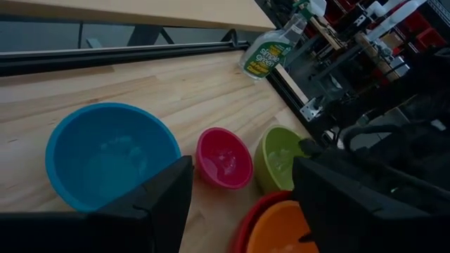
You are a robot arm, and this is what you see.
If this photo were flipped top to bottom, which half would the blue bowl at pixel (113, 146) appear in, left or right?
left

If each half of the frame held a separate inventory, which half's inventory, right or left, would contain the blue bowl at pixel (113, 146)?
left

